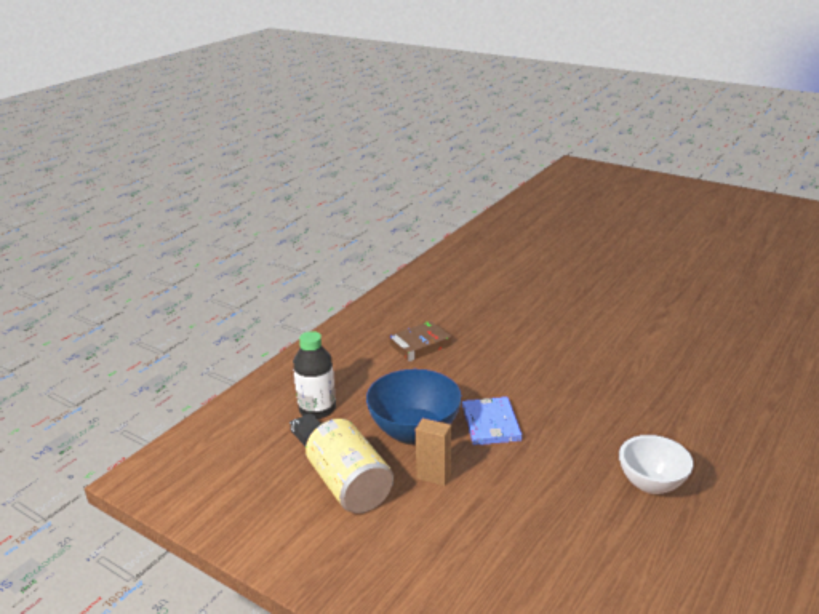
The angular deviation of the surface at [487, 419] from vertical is 90 deg.
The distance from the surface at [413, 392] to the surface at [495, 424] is 5in.
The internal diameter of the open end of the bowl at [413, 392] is 5in.
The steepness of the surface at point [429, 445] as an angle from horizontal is 90 deg.
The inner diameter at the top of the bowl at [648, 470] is 3in.
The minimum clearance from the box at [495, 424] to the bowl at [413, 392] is 1in.
